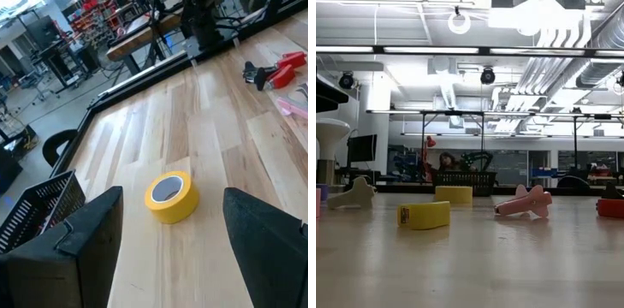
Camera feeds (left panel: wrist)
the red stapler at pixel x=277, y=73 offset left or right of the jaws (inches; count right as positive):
7.0
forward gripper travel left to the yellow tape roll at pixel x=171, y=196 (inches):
7.4
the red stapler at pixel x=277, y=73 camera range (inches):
16.5
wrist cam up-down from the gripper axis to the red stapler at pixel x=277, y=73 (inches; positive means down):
-1.3
